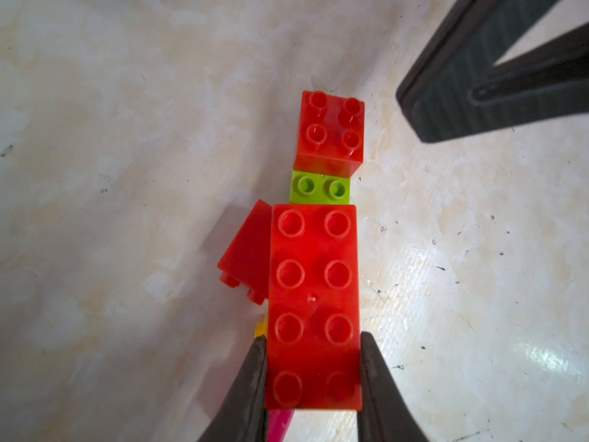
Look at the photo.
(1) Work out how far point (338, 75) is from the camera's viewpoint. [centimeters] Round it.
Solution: 19
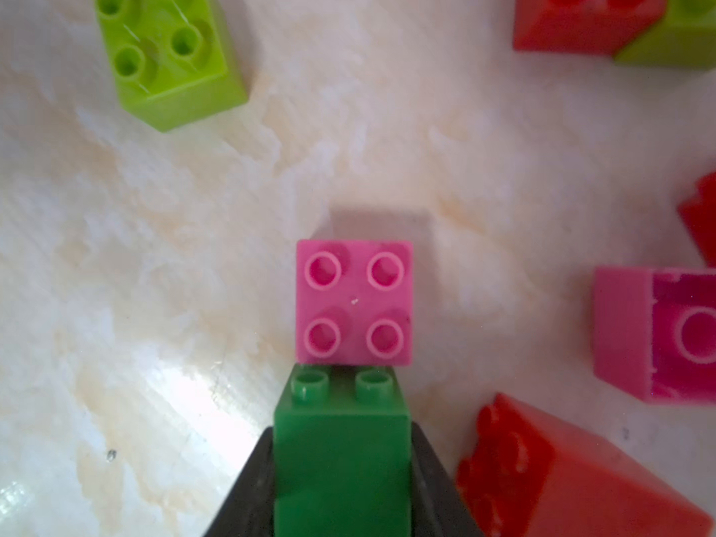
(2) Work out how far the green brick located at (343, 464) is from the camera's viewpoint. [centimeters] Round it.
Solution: 8
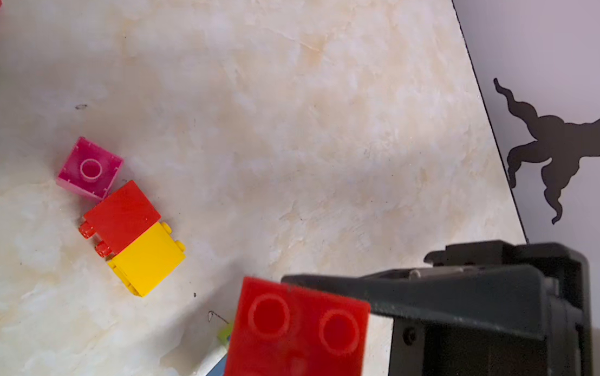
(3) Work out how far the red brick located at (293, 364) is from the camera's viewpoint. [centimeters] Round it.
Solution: 8
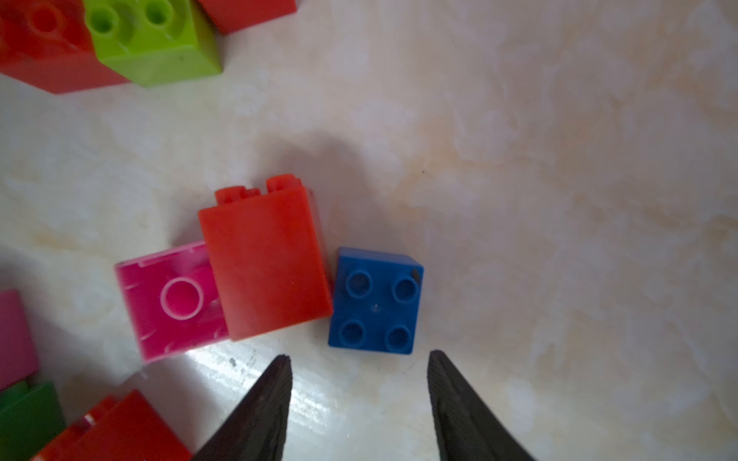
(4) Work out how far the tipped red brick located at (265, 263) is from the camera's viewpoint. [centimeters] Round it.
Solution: 8
